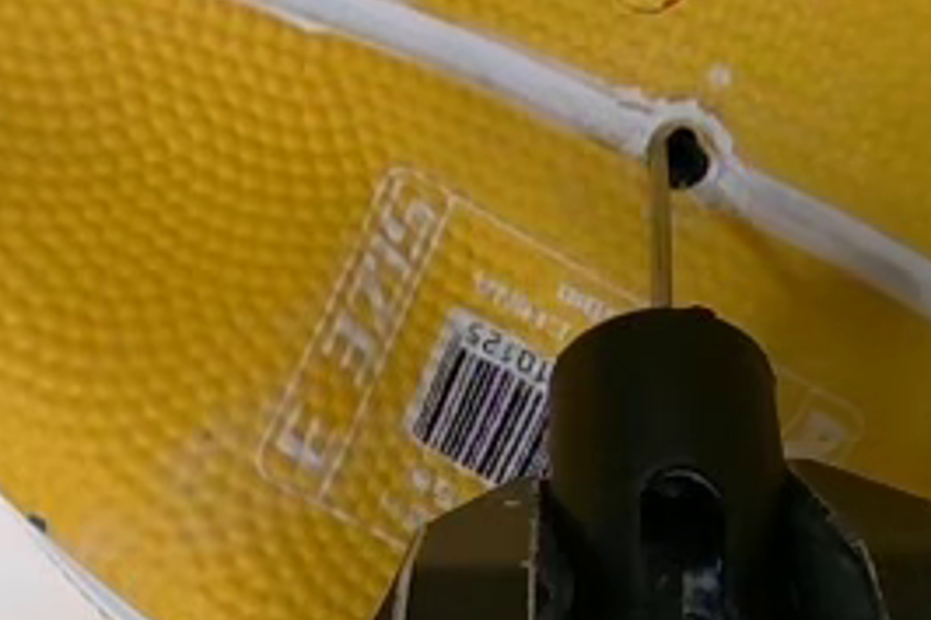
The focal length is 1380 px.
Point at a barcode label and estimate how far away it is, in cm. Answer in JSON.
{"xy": [484, 390], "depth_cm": 12.6}
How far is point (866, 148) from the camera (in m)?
0.116
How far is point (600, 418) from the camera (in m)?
0.097
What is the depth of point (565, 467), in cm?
9.9
